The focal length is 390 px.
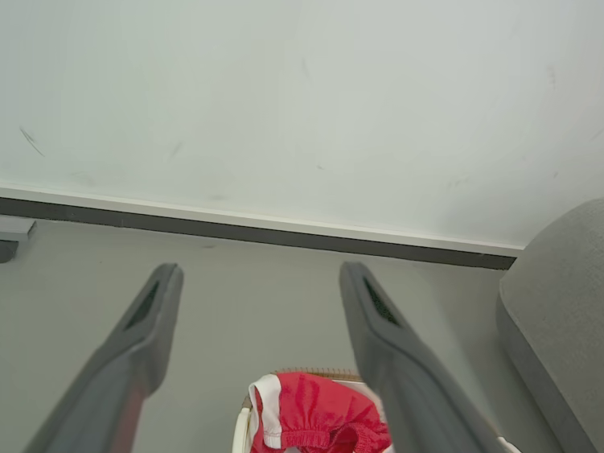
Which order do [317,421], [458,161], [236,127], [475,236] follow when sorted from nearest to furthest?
[317,421], [236,127], [458,161], [475,236]

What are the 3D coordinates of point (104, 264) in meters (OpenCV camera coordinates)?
(-0.372, 0.071, 0.697)

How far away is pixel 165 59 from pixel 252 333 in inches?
18.75

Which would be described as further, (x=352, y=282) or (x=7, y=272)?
(x=7, y=272)

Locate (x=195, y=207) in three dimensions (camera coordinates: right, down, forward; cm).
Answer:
(-21.9, -4.0, 78.8)

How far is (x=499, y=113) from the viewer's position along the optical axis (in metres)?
0.76

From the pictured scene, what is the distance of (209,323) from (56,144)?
1.419ft

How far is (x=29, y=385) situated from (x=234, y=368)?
0.29 m

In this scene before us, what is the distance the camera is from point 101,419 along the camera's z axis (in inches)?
2.37

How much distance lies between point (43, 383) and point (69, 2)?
0.56m

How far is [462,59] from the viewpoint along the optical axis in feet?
2.27

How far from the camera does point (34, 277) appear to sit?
63.1 centimetres

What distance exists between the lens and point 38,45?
57.9 cm

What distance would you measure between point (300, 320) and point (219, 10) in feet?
1.73

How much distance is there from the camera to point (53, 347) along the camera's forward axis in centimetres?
54.0

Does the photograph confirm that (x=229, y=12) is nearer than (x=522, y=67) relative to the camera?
Yes

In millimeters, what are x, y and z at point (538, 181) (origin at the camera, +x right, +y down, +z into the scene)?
(479, -91, 858)

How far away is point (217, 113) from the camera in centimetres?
68.5

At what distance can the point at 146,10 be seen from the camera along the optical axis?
578mm

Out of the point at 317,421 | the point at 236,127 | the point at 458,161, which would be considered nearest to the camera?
the point at 317,421

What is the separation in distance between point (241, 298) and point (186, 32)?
0.46m

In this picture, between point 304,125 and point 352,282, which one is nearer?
point 352,282

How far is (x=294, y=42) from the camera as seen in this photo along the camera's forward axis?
63.8cm
